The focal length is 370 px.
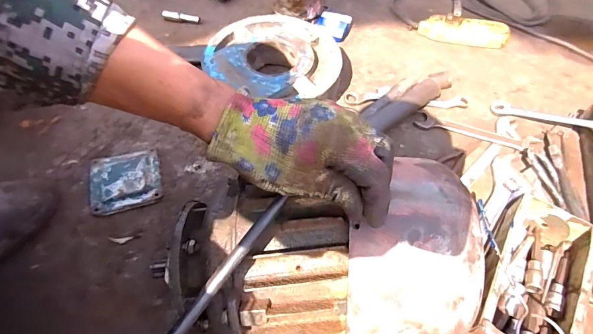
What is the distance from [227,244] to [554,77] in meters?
0.72

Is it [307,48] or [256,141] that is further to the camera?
[307,48]

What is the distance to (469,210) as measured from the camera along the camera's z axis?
329 mm

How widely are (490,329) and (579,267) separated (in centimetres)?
18.0

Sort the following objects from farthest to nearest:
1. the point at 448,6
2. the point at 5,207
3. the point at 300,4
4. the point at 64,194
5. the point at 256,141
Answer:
the point at 448,6 → the point at 300,4 → the point at 64,194 → the point at 5,207 → the point at 256,141

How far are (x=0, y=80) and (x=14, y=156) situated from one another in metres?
0.40

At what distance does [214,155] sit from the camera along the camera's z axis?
0.28 metres

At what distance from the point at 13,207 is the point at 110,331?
0.21 metres

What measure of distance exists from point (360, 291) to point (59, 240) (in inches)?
17.17

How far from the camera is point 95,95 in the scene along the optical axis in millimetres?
303

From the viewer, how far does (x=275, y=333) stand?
1.115 ft

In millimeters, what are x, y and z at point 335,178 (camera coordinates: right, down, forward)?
(32, 9, 290)

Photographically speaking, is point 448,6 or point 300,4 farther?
point 448,6

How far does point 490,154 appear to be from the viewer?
602 millimetres

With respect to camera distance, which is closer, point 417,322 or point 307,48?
point 417,322

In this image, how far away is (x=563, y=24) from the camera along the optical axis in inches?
30.81

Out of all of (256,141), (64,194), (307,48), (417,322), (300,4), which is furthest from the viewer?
(300,4)

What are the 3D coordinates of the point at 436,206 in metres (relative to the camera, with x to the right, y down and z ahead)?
(0.127, 0.035, 0.325)

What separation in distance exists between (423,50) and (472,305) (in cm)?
58.9

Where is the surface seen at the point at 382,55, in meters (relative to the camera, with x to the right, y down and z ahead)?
(0.183, -0.235, 0.754)

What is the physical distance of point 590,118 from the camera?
1.892 ft

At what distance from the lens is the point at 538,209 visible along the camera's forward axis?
0.48 meters

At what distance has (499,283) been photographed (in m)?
0.41
